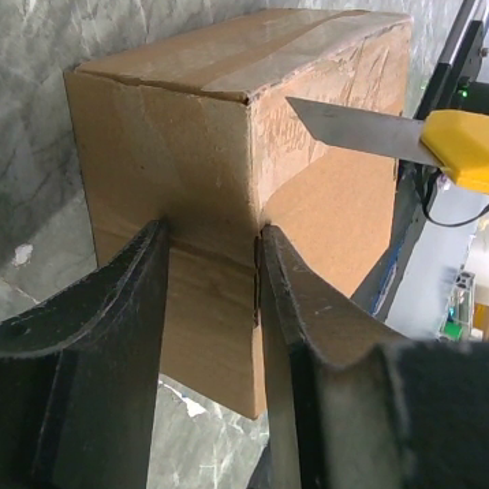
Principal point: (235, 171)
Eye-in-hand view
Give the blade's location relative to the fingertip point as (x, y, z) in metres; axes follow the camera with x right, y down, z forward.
0.029, -0.028, -0.026

